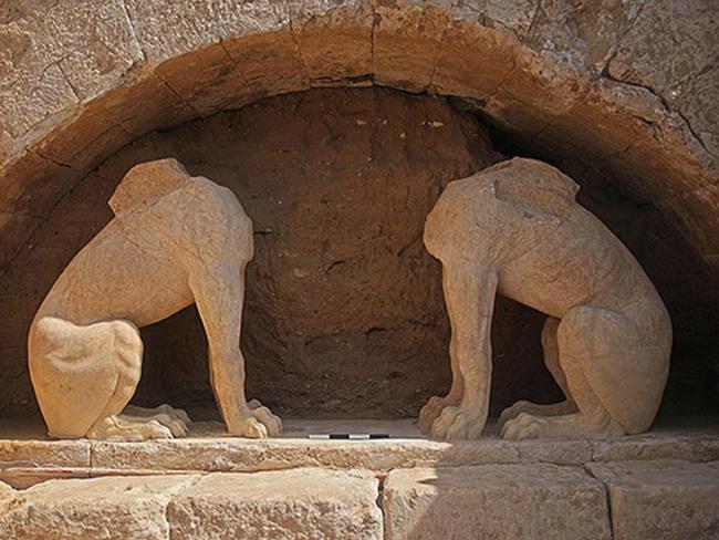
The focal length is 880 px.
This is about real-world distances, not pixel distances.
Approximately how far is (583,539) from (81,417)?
2.06 meters

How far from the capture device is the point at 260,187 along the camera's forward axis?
4.49m

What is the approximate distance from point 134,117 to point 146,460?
1582 mm

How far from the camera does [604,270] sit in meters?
3.81

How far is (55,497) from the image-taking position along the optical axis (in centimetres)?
328

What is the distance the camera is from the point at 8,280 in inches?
173

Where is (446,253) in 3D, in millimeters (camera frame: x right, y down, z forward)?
(374, -69, 3775)

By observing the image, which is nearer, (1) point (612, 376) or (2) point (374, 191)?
(1) point (612, 376)

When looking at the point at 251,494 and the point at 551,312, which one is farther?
the point at 551,312

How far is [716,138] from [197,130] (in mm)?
2475

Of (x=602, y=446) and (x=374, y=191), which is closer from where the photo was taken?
(x=602, y=446)

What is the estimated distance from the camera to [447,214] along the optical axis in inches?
151

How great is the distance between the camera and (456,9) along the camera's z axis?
11.8ft

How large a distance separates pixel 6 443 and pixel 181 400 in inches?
41.3

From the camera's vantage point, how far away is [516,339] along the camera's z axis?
453 cm

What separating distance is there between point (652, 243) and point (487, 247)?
126 centimetres

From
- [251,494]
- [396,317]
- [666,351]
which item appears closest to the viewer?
[251,494]

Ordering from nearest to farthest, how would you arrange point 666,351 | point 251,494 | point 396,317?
point 251,494 < point 666,351 < point 396,317

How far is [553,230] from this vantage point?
379 centimetres

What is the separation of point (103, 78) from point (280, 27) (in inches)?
30.3

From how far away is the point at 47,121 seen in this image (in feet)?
12.0

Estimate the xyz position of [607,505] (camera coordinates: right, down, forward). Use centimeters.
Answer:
(93, 88, 328)

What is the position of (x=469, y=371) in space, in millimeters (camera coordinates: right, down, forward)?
(463, 426, 3693)
